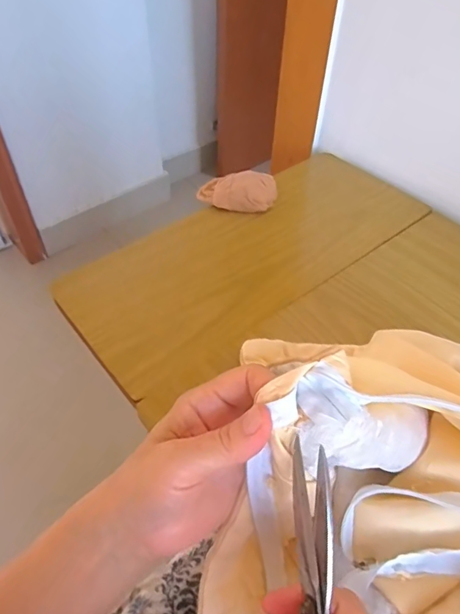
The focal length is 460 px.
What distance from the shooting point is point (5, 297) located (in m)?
1.529

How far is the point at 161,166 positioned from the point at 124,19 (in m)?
0.492

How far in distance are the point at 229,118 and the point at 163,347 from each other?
4.960 ft

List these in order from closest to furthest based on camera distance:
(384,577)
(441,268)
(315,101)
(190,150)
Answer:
(384,577), (441,268), (315,101), (190,150)

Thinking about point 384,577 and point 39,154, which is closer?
point 384,577

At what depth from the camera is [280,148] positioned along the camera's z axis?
720 millimetres

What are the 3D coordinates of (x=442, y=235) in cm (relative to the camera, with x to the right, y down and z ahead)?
(24.0, -8.0, 52.2)

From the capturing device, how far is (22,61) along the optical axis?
123.1 cm

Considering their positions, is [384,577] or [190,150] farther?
[190,150]

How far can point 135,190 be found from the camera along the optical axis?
66.09 inches

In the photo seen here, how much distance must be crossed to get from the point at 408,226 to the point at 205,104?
1.412m

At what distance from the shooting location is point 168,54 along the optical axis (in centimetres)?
147.0

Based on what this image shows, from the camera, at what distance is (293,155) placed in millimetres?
710

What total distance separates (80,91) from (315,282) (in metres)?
1.227

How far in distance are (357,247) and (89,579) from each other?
40.4cm

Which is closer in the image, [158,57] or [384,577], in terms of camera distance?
[384,577]

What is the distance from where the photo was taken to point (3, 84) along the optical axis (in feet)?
4.026

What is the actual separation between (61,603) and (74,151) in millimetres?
1452

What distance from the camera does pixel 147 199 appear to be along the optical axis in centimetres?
173.1

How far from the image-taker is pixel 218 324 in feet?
1.433

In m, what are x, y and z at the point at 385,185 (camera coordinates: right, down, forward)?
(0.202, -0.158, 0.600)

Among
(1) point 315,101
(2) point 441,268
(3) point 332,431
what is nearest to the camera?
(3) point 332,431

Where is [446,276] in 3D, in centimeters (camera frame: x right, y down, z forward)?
(22.8, -3.2, 48.7)
